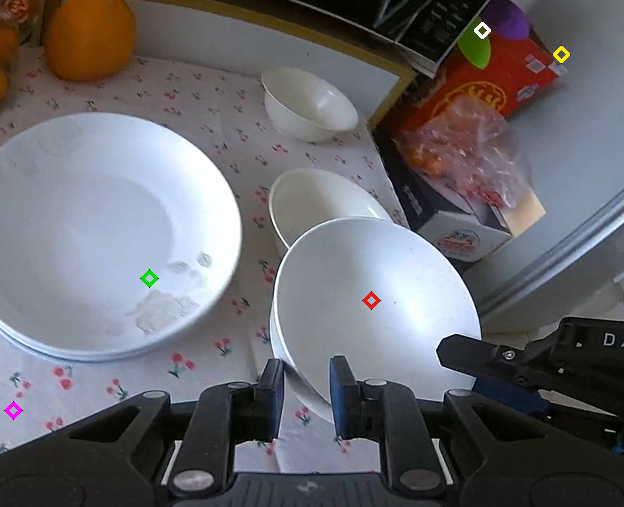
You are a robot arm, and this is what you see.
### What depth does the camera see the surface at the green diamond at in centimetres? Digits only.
20.6

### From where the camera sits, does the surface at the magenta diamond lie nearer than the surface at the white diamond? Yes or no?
yes

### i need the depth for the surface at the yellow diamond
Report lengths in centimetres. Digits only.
61.0

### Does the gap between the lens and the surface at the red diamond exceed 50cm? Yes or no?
no

